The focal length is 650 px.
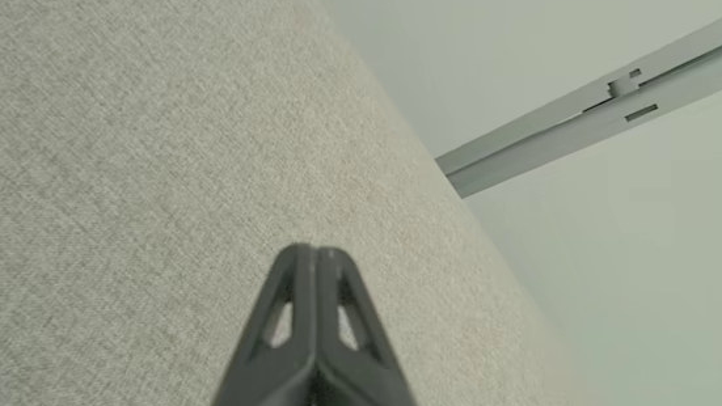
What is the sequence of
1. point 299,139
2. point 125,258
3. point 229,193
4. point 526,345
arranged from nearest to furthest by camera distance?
point 125,258, point 229,193, point 299,139, point 526,345

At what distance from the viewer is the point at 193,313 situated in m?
0.20

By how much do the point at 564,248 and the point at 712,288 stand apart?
191mm

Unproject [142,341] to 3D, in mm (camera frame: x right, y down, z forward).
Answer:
(-63, 40, 178)

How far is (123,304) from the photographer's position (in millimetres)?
177

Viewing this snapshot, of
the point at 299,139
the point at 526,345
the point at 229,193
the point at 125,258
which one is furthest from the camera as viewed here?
the point at 526,345

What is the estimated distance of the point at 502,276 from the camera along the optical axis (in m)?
0.47

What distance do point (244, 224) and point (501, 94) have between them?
1.833 feet

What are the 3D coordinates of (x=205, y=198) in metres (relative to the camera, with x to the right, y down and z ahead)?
(-0.055, -0.002, 0.221)

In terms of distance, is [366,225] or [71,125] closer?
[71,125]

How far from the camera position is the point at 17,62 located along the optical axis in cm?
17.9

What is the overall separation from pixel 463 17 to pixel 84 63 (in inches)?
21.75

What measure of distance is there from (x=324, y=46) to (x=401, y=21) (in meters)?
0.36

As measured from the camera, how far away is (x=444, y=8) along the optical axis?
0.69m

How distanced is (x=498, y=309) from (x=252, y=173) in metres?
0.23

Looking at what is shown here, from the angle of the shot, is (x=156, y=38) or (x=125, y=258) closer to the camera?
(x=125, y=258)

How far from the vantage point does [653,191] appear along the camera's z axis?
2.583ft

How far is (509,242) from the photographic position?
860 millimetres

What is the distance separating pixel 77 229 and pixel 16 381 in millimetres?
46

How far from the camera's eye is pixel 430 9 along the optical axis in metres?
0.69

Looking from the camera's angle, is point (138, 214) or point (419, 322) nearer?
point (138, 214)

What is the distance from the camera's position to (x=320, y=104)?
12.89 inches

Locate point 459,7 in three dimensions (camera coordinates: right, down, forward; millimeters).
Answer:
(101, -204, 688)
